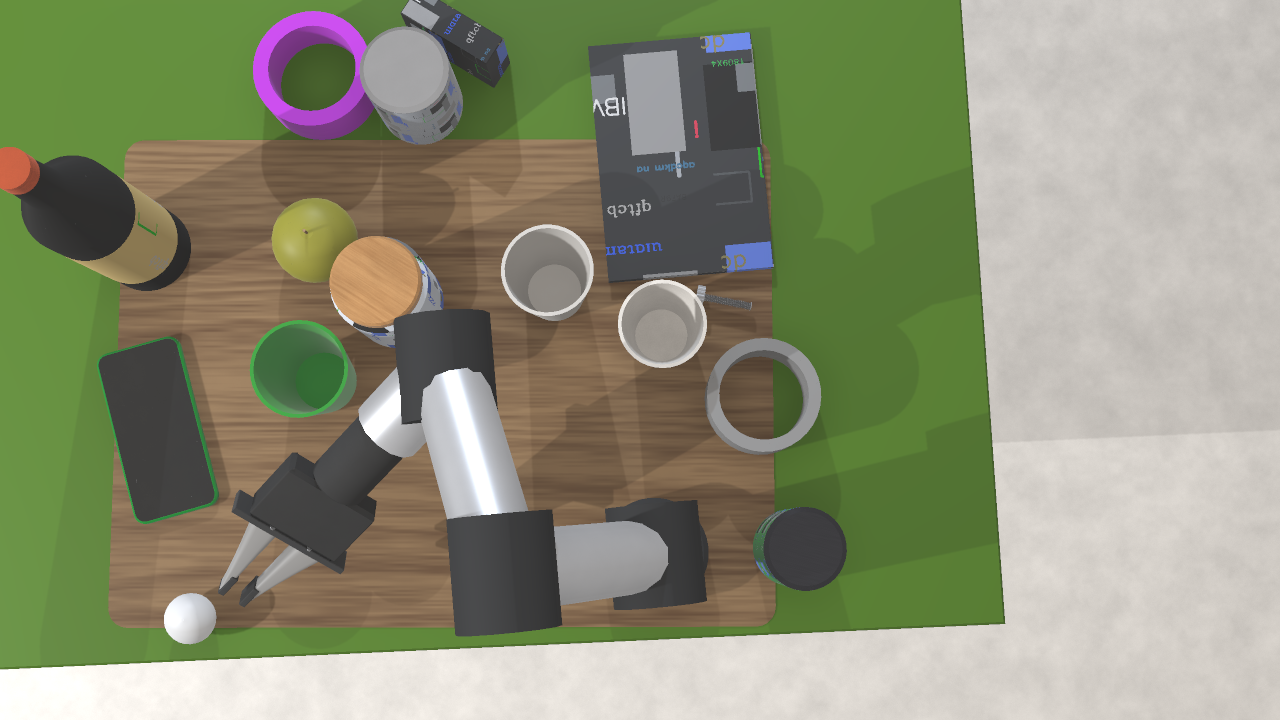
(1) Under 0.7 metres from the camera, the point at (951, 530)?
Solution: Nope
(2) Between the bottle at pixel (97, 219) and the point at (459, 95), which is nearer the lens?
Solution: Should be the bottle at pixel (97, 219).
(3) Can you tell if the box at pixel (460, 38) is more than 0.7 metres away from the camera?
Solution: Yep
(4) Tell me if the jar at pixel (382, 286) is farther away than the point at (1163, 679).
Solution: Nope
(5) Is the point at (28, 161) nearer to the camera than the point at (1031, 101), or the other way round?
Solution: I'd say the point at (28, 161).
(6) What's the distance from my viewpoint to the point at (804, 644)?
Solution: That's 2.10 metres.
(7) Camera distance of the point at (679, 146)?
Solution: I'd say 1.35 metres.
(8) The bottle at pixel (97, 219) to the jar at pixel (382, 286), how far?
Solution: Roughly 0.22 metres.
